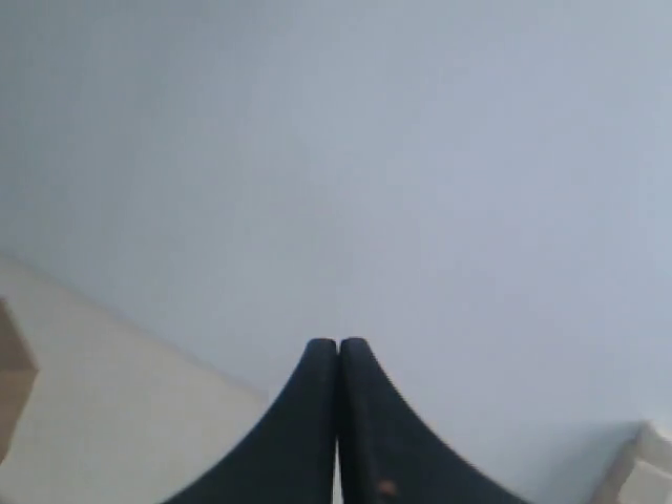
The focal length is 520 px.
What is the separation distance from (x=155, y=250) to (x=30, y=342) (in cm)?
20.4

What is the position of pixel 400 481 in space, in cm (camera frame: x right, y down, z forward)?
(0.8, 3.1, 6.5)

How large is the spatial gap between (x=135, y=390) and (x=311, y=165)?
1.246ft

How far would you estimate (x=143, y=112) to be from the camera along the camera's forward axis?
0.77 metres

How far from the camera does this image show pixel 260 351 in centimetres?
77.4

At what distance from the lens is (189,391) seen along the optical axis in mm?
732

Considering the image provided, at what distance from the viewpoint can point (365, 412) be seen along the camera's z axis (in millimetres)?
84

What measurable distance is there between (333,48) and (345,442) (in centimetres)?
64.2

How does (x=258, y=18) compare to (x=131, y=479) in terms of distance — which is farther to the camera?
(x=258, y=18)

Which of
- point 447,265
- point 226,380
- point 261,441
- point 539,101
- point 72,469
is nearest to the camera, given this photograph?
point 261,441

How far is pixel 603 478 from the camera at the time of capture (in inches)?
26.43

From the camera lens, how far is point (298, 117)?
0.70 metres

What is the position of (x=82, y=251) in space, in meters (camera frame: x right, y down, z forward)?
(-0.402, 0.032, 0.833)

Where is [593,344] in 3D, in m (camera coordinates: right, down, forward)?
(0.323, 0.141, 0.650)

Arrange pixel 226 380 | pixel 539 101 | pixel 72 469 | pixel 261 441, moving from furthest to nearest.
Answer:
pixel 226 380 > pixel 539 101 > pixel 72 469 > pixel 261 441

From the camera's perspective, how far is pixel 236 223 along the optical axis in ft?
2.47

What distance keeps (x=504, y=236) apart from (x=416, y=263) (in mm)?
117

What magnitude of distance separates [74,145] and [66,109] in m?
0.05

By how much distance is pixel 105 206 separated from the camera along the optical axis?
80.9cm

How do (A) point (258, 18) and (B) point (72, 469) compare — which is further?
(A) point (258, 18)

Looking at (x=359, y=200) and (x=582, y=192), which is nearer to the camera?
(x=582, y=192)

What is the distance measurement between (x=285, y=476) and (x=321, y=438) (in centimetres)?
1.2

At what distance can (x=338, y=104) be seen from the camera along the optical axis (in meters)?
0.69
